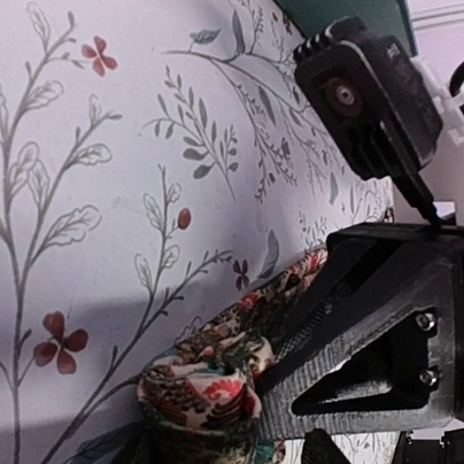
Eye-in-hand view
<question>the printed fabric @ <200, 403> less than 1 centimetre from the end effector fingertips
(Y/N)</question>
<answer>N</answer>
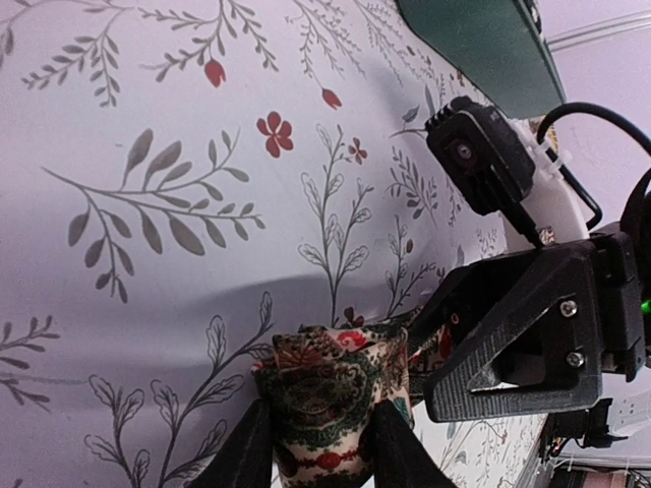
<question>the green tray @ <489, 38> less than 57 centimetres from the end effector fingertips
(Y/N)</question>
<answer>Y</answer>
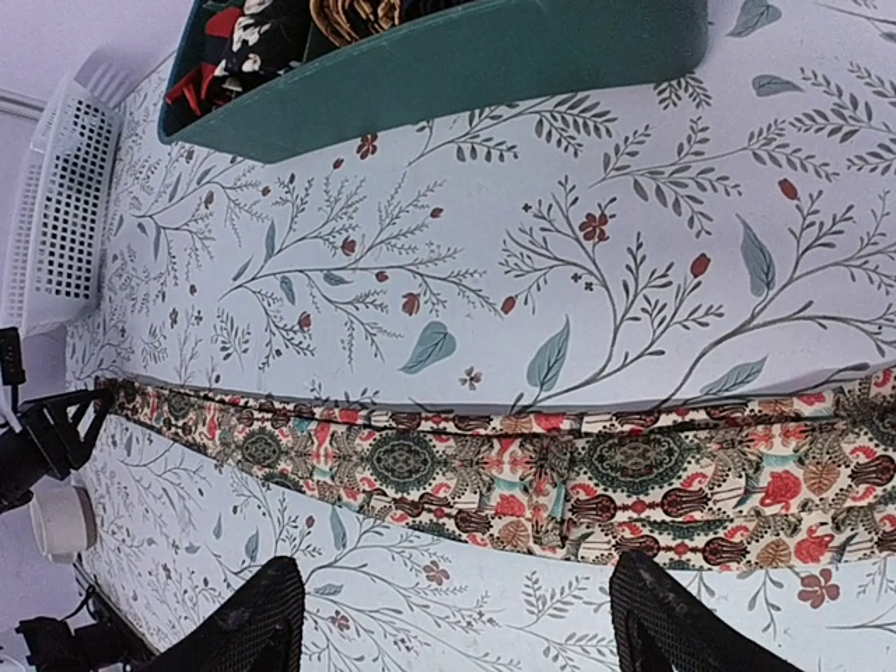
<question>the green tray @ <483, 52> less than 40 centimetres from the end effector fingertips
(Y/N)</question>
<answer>Y</answer>
